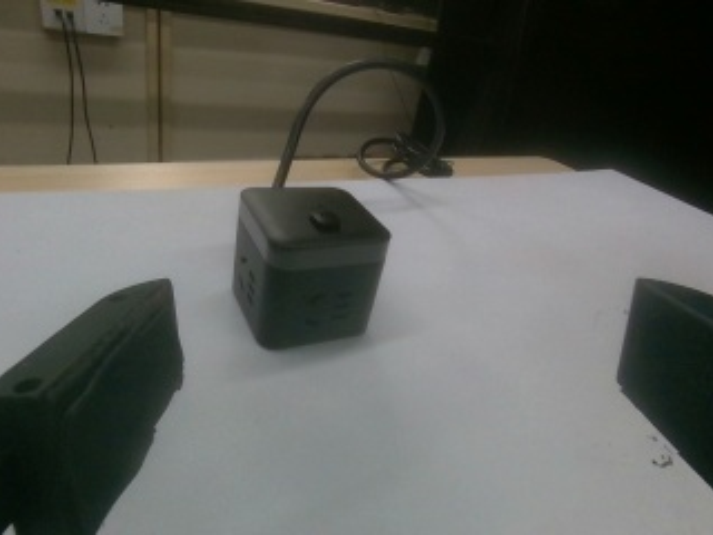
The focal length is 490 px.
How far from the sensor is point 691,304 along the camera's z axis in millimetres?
77

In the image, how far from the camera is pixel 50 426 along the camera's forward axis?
0.179ft

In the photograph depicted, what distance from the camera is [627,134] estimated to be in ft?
3.308

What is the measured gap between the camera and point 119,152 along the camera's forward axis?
136.2 cm

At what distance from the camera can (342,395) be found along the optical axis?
0.692 ft

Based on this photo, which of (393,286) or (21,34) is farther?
(21,34)

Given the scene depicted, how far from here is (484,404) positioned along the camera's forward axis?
22.4 centimetres

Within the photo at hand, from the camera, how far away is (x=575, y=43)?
1.118 meters

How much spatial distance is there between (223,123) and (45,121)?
1.563 feet

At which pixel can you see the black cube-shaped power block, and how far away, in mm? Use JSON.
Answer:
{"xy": [310, 264], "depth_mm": 207}

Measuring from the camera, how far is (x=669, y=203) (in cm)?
56.4

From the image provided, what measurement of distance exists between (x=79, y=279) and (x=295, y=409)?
0.136 m

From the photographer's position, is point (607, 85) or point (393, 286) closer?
point (393, 286)

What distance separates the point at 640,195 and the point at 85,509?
640 mm

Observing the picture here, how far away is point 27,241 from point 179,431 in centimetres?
16.1

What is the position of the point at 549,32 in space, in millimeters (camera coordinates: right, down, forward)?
(473, -578, 1188)

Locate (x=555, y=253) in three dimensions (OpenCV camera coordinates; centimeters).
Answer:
(15.7, -1.1, 38.3)
